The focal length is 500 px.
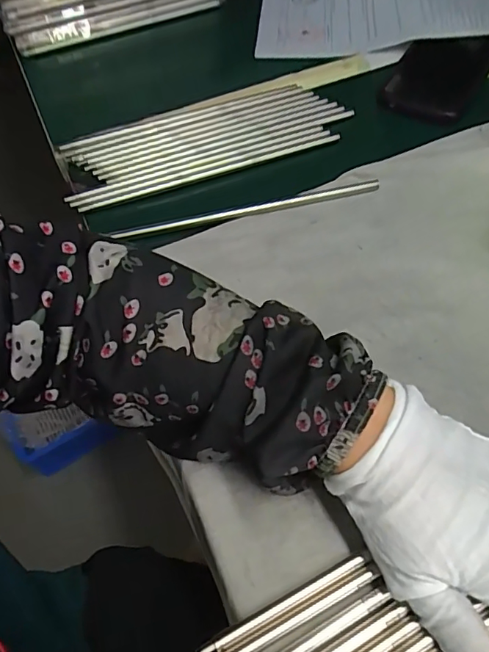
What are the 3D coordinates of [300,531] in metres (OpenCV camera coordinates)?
(0.030, 0.108, 0.260)

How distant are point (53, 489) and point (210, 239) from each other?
86.1 cm

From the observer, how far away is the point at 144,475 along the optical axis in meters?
1.059

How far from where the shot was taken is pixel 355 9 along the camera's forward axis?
579 mm

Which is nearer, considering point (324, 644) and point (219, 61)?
point (324, 644)

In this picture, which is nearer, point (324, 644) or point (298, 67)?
point (324, 644)

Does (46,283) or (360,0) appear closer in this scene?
(46,283)

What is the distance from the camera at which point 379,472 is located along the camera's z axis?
0.219m

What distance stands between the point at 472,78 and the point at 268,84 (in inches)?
7.73

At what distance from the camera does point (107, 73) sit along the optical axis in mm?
596

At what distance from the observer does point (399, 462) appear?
8.70 inches

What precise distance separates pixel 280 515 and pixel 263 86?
40.8 cm

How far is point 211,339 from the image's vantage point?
227mm

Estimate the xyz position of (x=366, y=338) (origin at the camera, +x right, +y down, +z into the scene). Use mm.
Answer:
(79, 9, 323)

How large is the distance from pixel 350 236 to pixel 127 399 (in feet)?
0.704

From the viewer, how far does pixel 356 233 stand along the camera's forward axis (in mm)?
375

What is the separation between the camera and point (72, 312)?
8.97 inches

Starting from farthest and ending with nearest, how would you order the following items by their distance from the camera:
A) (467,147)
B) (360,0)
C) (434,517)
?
(360,0) > (467,147) > (434,517)

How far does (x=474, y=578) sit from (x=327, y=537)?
7.1cm

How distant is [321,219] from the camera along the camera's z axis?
15.12 inches

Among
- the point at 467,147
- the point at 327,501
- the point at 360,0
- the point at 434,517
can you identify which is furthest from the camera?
the point at 360,0

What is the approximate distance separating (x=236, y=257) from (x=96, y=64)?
0.376 m

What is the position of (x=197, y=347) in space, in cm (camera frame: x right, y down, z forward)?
(-2.1, 1.0, 22.7)
